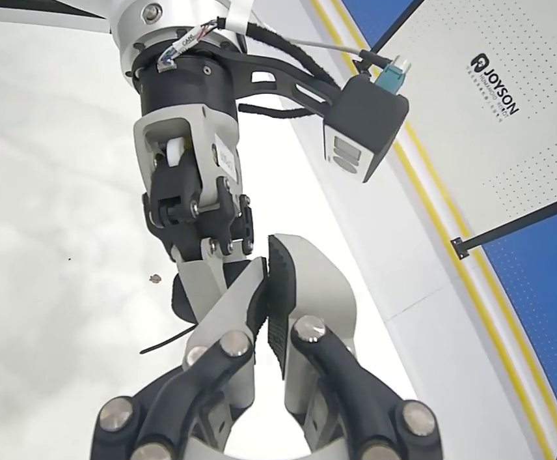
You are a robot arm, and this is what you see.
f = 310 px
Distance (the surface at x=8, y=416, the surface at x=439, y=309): 165.5 cm
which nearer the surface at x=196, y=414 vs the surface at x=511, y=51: the surface at x=196, y=414
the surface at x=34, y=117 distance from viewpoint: 38.7 cm
